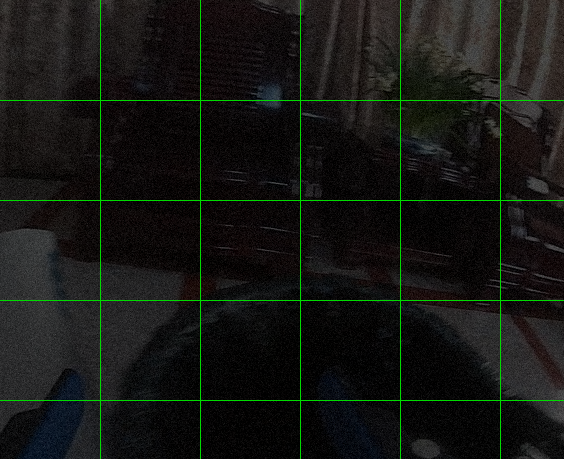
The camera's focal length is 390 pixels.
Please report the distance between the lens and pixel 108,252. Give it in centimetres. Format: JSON {"value_cm": 127.7}
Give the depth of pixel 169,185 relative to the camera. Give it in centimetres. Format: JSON {"value_cm": 113.5}
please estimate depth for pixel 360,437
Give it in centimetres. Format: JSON {"value_cm": 8.6}
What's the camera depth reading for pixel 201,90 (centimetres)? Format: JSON {"value_cm": 158.9}
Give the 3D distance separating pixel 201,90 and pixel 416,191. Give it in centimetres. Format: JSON {"value_cm": 127.6}
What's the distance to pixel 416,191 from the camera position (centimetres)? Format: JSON {"value_cm": 209.4}
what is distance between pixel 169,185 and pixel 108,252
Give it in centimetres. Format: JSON {"value_cm": 37.9}
